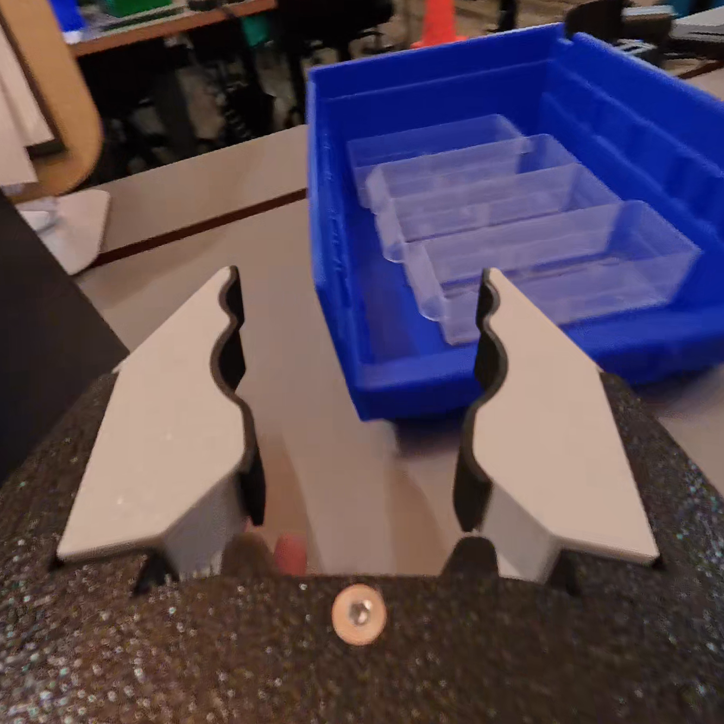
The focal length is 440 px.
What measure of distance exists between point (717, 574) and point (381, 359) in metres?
0.21

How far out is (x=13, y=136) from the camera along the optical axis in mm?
266

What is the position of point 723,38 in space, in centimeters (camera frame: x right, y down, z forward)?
(43.4, -39.1, 48.2)

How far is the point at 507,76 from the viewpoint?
34.9 centimetres

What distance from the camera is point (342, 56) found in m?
2.04

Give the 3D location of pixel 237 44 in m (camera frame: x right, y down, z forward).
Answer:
(-0.401, -1.026, 1.293)

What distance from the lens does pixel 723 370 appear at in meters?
0.23

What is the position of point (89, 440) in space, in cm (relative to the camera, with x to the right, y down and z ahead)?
(-4.7, 1.3, 7.8)

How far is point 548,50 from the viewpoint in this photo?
13.25 inches

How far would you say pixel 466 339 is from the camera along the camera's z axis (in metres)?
0.26

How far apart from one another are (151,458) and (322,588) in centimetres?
3.7

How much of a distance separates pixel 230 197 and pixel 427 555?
0.37 m

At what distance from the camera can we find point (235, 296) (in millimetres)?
119

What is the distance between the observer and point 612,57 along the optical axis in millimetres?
271

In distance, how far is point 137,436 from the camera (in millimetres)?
78
